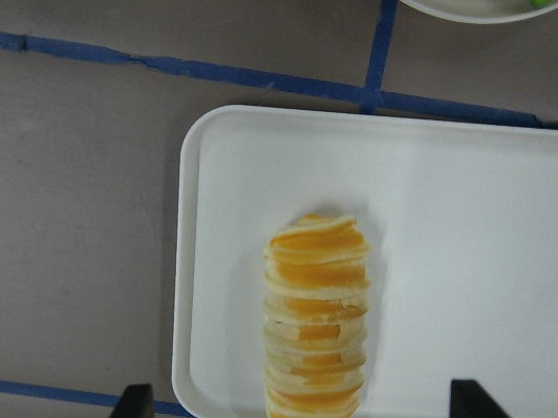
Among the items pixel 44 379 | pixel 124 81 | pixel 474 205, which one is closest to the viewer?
pixel 124 81

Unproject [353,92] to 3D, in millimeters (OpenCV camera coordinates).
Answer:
(46, -72, 300)

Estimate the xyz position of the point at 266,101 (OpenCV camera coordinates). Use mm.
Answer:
(-7, -67, 300)

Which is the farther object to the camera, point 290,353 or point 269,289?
point 269,289

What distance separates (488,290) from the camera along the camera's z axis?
332 mm

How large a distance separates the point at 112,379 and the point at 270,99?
22.6 centimetres

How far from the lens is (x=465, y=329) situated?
0.339m

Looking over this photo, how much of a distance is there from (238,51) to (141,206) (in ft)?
0.380

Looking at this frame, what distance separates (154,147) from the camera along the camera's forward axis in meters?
0.304

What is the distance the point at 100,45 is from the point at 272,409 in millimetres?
253

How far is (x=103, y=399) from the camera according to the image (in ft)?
1.138

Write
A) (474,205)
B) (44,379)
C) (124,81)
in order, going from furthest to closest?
1. (44,379)
2. (474,205)
3. (124,81)

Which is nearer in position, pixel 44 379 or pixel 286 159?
pixel 286 159

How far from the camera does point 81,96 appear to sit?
0.970 ft

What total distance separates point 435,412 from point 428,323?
72 millimetres

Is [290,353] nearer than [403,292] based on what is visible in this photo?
Yes

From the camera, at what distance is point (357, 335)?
0.303 m

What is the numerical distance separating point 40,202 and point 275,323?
17.1 centimetres

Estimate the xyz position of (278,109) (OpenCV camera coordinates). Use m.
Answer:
(0.000, -0.060, 0.292)

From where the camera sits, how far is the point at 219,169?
1.007 ft

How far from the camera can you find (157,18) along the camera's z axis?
0.286m

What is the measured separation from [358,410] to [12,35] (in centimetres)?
33.9

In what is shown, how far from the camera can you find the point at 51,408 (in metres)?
0.347
